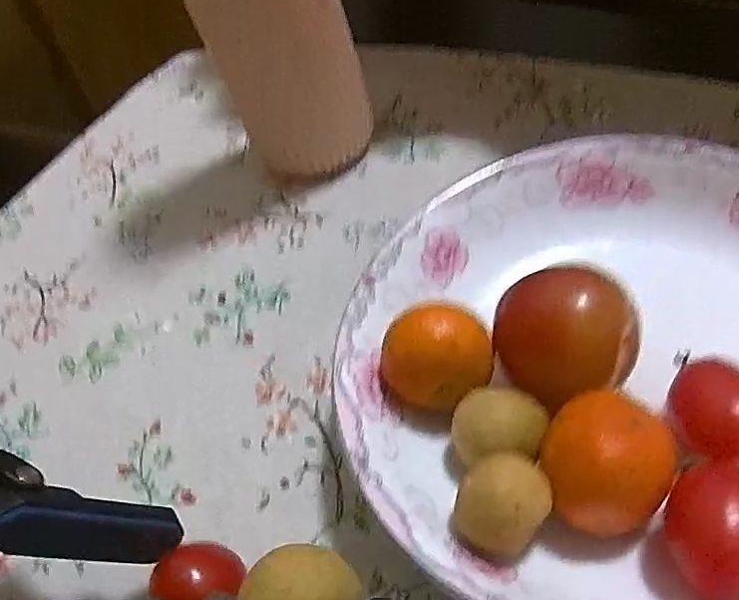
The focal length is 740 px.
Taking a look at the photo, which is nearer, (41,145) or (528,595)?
(528,595)

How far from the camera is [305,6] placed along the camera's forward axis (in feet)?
0.89

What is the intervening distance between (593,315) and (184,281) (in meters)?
0.18

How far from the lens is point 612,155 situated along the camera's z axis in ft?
0.82

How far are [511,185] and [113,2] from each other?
1.844 feet

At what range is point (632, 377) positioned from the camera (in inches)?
8.45

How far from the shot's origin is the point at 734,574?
0.482 feet

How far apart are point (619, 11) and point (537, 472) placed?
0.673 feet

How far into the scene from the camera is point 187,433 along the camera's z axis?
246 millimetres

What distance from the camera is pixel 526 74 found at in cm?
32.2

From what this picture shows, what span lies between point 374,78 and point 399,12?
0.132 feet

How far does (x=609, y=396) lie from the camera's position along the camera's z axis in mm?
181

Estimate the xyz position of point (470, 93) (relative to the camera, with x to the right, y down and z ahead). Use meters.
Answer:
(0.048, -0.098, 0.340)

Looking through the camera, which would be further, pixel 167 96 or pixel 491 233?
pixel 167 96

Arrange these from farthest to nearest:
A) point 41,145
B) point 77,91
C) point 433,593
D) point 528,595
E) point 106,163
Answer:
point 41,145, point 77,91, point 106,163, point 433,593, point 528,595

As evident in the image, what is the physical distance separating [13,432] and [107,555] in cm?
11.7

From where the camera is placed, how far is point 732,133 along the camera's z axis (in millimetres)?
272

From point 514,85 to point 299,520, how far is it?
0.22 meters

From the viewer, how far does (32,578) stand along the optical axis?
0.22 metres

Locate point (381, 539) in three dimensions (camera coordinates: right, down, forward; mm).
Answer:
(4, 68, 205)

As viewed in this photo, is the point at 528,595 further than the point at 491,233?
No

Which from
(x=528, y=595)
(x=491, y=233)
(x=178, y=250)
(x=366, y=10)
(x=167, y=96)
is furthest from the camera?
(x=167, y=96)

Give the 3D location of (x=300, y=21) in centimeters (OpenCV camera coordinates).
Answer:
(-2.4, -10.9, 27.4)
